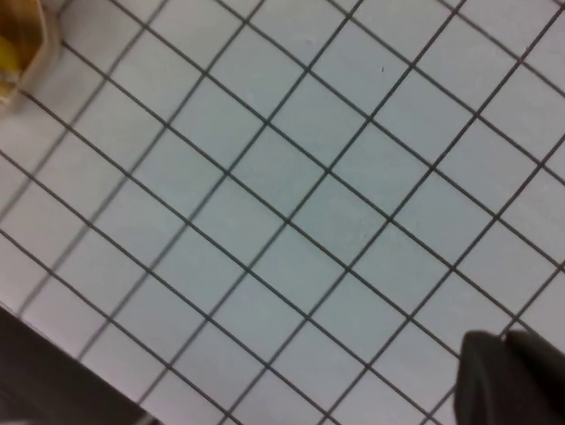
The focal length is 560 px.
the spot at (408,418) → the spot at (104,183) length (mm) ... 243
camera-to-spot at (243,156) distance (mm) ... 352
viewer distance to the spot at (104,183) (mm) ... 357
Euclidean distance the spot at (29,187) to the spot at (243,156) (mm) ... 139
